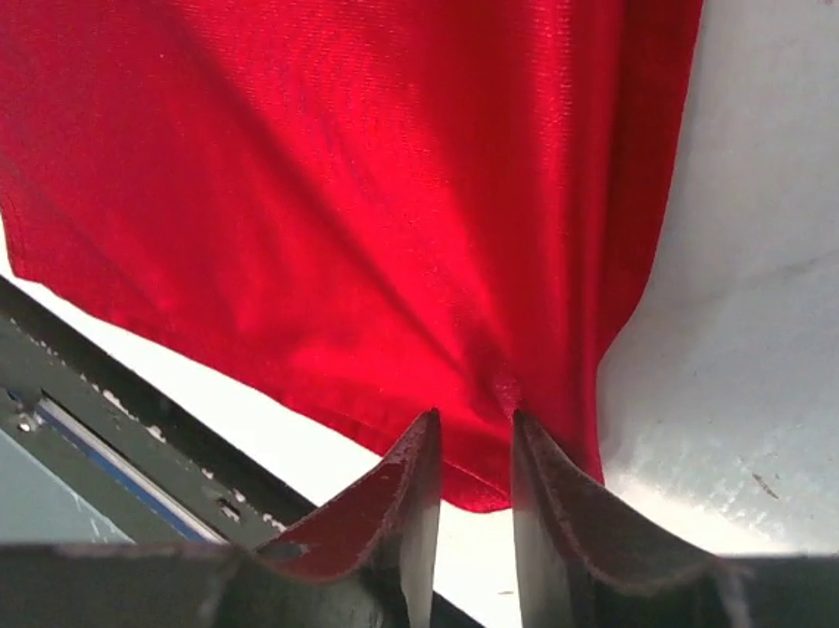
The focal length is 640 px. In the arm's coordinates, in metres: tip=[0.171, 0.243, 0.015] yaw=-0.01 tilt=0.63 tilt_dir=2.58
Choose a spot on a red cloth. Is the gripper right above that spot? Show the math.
Red cloth: at (337, 190)
Going straight down, the gripper lands at: (486, 416)
Gap right in the image: about -0.037 m
Gap up in the image: about 0.050 m
Image right, in the arm's axes = (cos(yaw), sin(yaw)) = (cos(-0.01), sin(-0.01)) = (1.000, -0.010)
Image up, in the arm's axes = (-sin(yaw), cos(yaw)) = (0.010, 1.000)
Move = gap right * image right + gap up * image up = -0.037 * (1.000, -0.010) + 0.050 * (0.010, 1.000) = (-0.036, 0.050) m
Target = tip + move = (0.171, 0.243) + (-0.036, 0.050) = (0.135, 0.293) m
Distance to move = sqrt((-0.036)^2 + 0.050^2) = 0.062 m
Lined up (within 0.02 m)? 0.062 >= 0.02, so no
